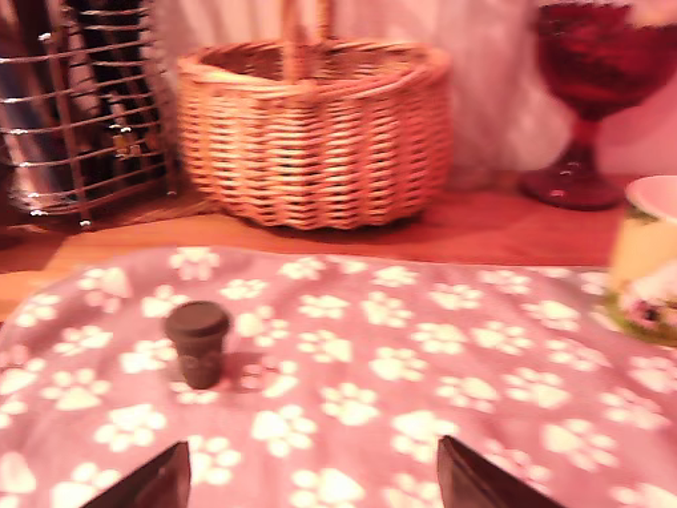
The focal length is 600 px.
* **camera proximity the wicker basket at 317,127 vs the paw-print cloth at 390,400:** paw-print cloth
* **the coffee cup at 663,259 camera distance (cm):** 33.7
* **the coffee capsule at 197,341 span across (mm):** 27
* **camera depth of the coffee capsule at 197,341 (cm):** 30.2
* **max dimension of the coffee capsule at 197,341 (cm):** 4.6
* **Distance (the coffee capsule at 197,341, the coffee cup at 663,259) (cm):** 26.1
